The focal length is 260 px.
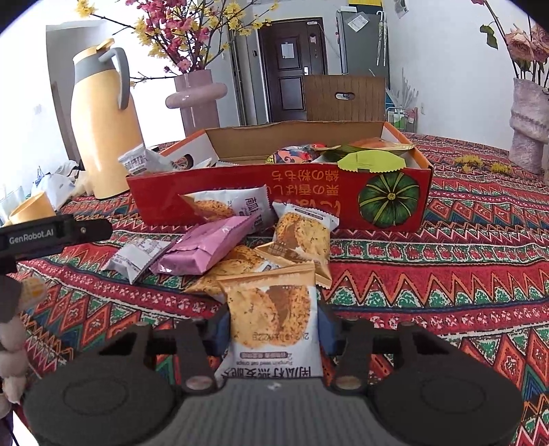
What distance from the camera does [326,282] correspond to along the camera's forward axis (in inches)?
7.24

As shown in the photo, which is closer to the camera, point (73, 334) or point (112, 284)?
point (73, 334)

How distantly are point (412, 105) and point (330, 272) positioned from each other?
7.151ft

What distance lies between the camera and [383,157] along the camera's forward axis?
194mm

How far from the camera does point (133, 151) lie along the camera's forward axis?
0.224 meters

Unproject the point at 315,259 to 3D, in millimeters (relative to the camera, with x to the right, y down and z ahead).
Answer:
(30, 9, 186)

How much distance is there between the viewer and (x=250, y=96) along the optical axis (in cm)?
336.3

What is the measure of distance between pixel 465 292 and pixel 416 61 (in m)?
2.126

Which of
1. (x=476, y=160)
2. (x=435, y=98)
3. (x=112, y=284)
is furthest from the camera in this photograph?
(x=435, y=98)

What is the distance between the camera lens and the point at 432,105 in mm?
1261

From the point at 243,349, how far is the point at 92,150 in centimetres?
45.8

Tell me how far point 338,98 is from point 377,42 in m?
2.067

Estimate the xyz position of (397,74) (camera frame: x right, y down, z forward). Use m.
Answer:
(1.231, -1.748, 1.914)

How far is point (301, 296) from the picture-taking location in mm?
131

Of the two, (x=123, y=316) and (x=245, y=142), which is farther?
(x=245, y=142)

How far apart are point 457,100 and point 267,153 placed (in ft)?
4.085

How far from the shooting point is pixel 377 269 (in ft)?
0.643

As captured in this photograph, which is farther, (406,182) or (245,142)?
(245,142)

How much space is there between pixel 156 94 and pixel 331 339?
308.3 cm

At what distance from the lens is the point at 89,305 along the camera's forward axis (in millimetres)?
191

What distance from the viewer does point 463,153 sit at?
447mm

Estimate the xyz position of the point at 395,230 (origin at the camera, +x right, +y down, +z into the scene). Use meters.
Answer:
(0.118, -0.017, 0.232)

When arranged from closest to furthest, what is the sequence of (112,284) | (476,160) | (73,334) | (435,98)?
(73,334)
(112,284)
(476,160)
(435,98)
